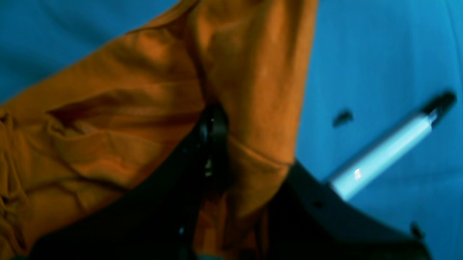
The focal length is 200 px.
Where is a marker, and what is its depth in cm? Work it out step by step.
Pixel: (352, 178)
Edges: (388, 135), (403, 155)
Span in pixels = sqrt((403 - 388)**2 + (155 - 135)**2) = 25 px
Physical span ~ 2.1 cm
Depth = focal length * physical span / span in pixels = 200 * 2.1 / 25 = 16.8 cm
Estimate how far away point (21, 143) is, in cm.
13.7
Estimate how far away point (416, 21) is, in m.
0.183
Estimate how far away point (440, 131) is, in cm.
18.3
